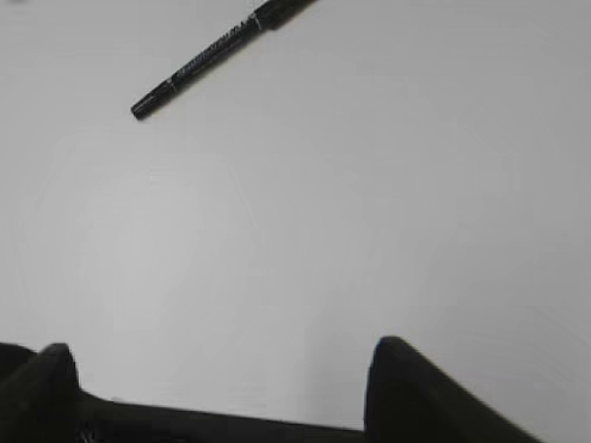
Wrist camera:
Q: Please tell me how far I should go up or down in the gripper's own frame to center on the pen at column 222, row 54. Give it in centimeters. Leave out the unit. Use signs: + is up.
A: 4.3
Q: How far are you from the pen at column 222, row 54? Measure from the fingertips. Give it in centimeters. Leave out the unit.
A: 26.8
